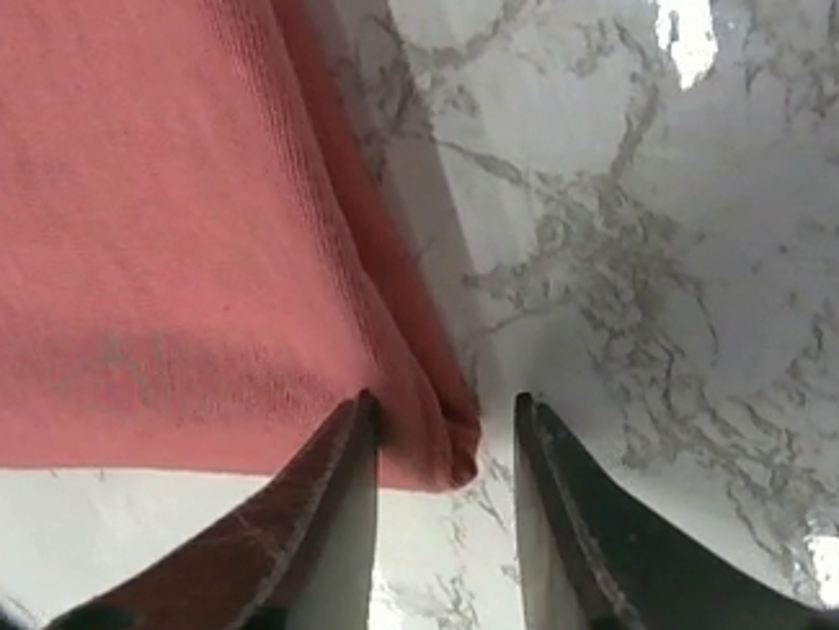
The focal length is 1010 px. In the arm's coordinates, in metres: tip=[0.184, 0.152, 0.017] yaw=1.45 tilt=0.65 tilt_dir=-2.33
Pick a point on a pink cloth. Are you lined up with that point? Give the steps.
Pink cloth: pixel (6, 187)
Going straight down, the gripper lands at: (446, 419)
Error right in the picture ≈ -0.088 m
Error up in the picture ≈ 0.021 m
Picture right, in the arm's axes = (cos(yaw), sin(yaw)) = (cos(1.45), sin(1.45)) = (0.121, 0.993)
Picture up, in the arm's axes = (-sin(yaw), cos(yaw)) = (-0.993, 0.121)
Move = error right × picture right + error up × picture up = -0.088 × (0.121, 0.993) + 0.021 × (-0.993, 0.121) = (-0.032, -0.085) m
Target = tip + move = (0.184, 0.152) + (-0.032, -0.085) = (0.152, 0.067) m
Length of the move = √((-0.032)² + (-0.085)²) = 0.091 m
Lined up (within 0.02 m)? 0.091 ≥ 0.02, so no
